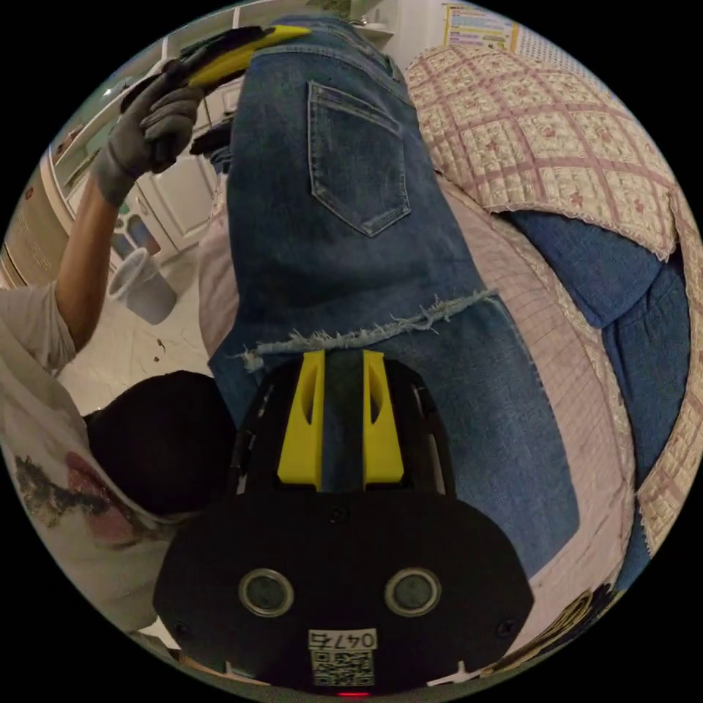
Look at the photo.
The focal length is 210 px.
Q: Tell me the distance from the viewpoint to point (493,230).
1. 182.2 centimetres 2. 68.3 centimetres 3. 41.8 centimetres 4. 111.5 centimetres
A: 3
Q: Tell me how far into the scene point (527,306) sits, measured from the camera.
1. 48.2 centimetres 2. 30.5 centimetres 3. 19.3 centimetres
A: 2
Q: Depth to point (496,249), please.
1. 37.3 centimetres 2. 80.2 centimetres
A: 1
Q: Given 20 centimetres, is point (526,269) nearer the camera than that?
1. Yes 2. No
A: 2
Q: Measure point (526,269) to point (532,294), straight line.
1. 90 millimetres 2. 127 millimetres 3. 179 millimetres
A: 1
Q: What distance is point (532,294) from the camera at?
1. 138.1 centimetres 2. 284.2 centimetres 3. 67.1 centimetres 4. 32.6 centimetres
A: 4
